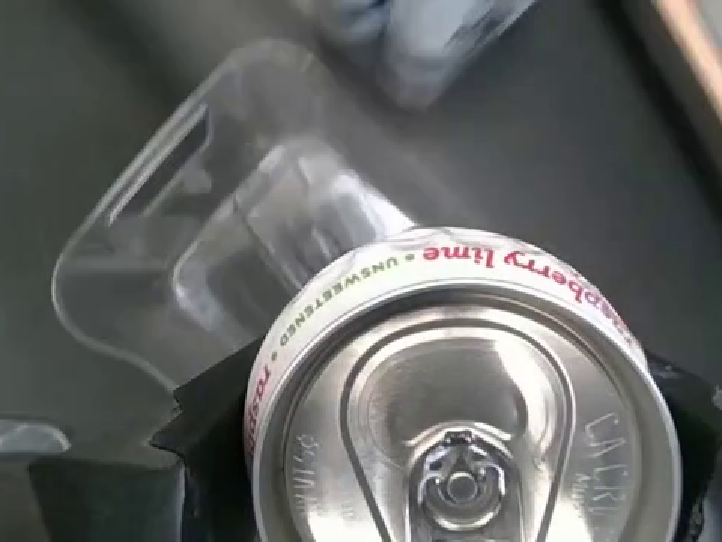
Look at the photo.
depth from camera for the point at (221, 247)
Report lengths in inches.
13.1 inches
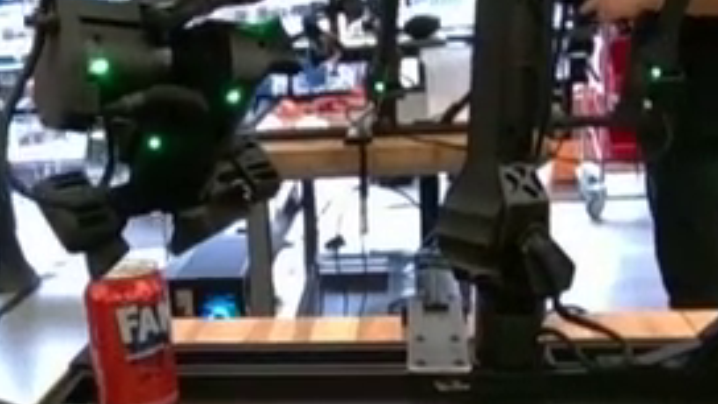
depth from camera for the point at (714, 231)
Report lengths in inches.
88.1 inches
